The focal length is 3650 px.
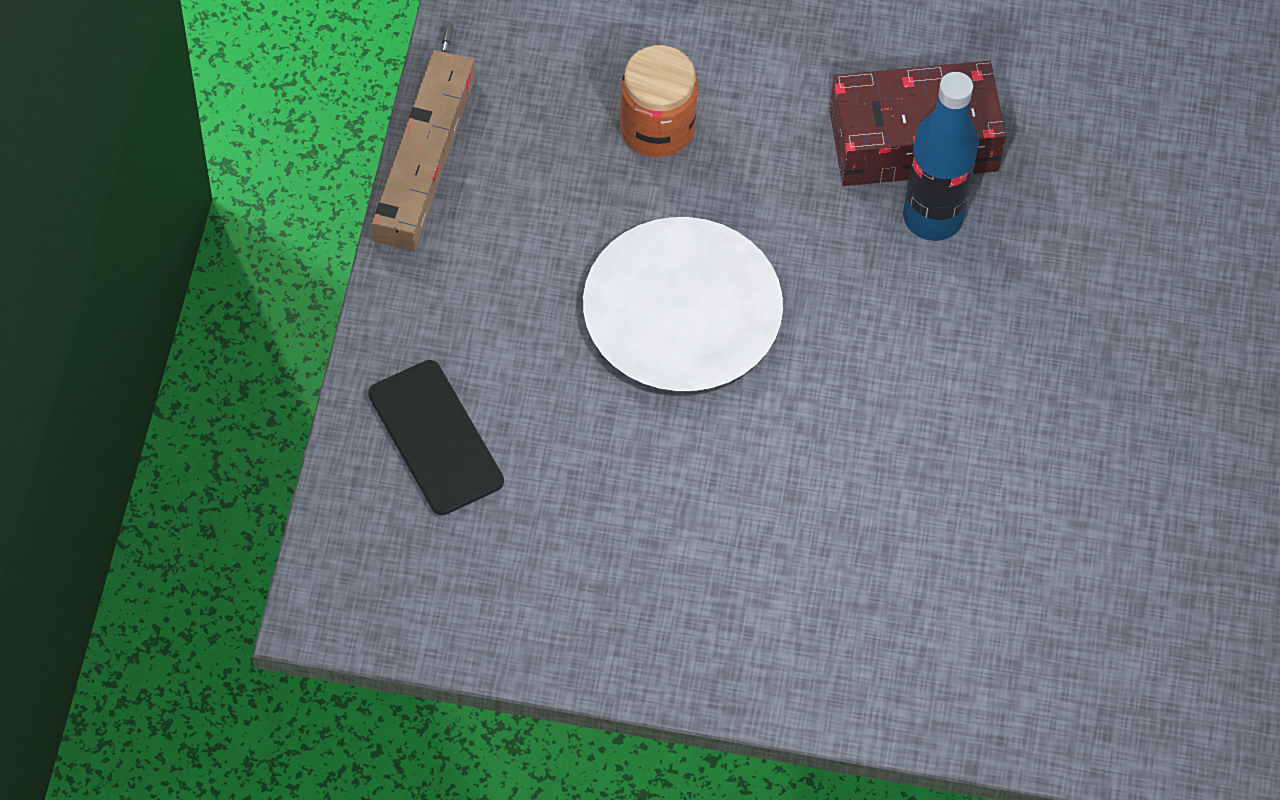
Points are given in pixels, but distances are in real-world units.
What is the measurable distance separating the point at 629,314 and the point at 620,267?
0.049m

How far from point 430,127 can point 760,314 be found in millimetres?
374

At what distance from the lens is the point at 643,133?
11.646 feet

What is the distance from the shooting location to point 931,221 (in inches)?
138.59

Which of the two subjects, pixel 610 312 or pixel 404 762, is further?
pixel 404 762

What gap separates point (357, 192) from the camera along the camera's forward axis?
180.87 inches

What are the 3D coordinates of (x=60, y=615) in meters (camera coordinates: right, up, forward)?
(-0.654, -0.243, 4.119)

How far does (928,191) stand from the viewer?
347.6 cm

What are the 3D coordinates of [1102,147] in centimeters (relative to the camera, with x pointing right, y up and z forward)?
(45.7, 24.9, 360.5)

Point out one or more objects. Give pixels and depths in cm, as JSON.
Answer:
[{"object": "jar", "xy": [658, 101], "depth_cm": 350.3}, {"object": "phone", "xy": [436, 437], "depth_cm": 343.0}]

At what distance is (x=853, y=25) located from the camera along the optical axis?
12.031ft

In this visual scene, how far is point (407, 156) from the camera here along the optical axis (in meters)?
3.542

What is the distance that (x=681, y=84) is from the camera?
351.3 cm

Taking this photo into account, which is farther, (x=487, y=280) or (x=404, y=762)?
(x=404, y=762)

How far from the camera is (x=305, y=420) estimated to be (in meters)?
4.441

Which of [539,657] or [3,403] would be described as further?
[3,403]

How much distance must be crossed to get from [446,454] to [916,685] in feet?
1.608

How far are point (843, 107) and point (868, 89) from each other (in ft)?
0.107
